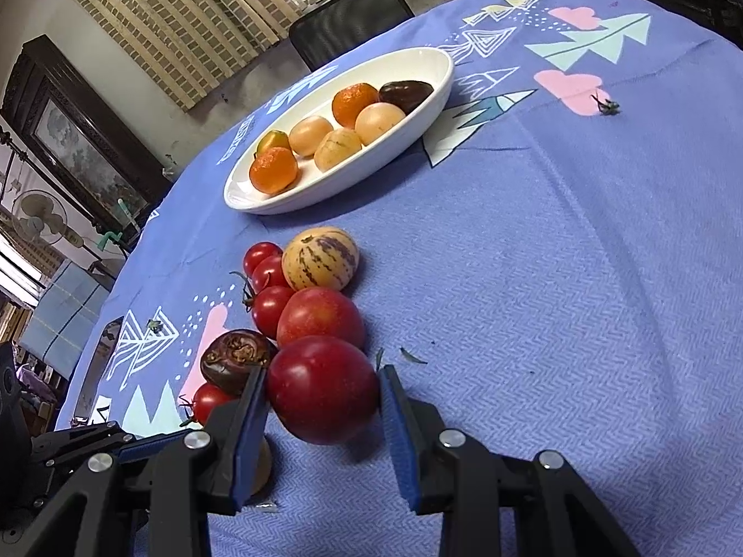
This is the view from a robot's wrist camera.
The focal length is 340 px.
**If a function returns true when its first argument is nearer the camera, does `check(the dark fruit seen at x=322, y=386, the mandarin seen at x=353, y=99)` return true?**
yes

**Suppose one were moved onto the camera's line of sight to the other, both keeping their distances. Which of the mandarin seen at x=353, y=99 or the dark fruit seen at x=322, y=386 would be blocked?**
the mandarin

